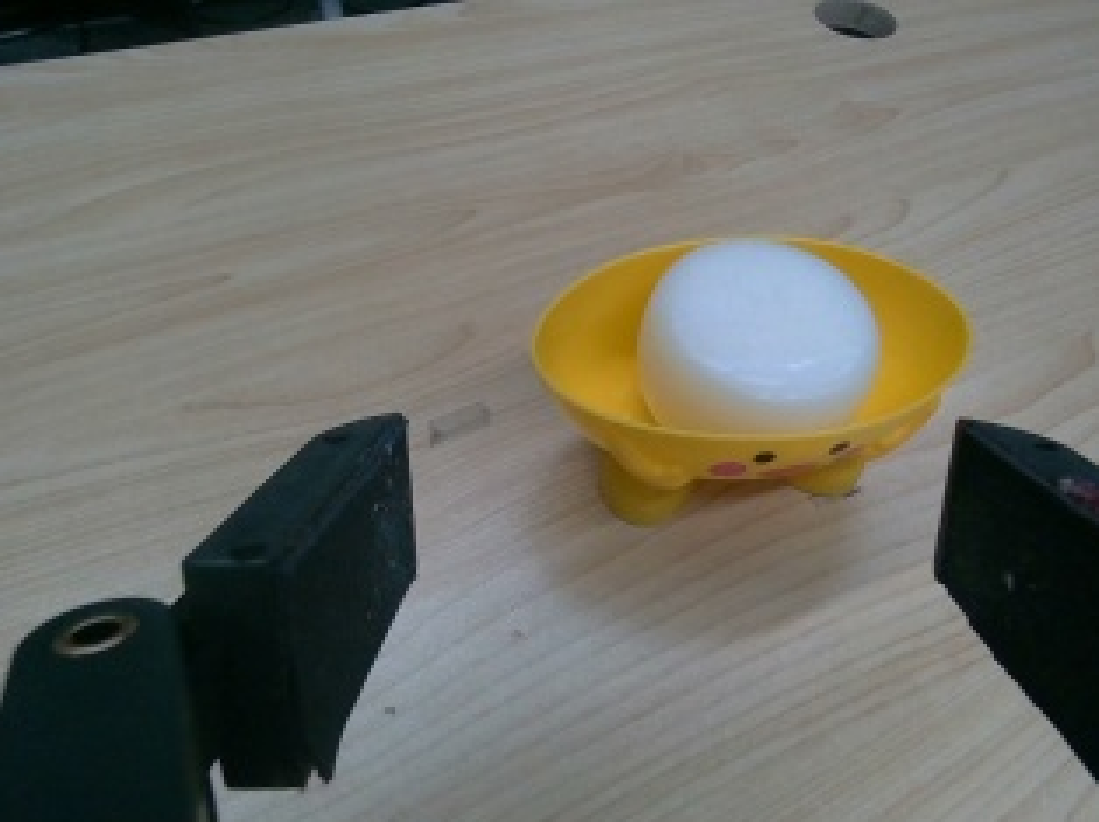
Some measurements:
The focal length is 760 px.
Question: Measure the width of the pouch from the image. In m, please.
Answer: The camera can't see the pouch from here.

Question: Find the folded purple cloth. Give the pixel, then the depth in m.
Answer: I can't tell, because I don't see any folded purple cloth.

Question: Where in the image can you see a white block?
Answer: <761, 341>

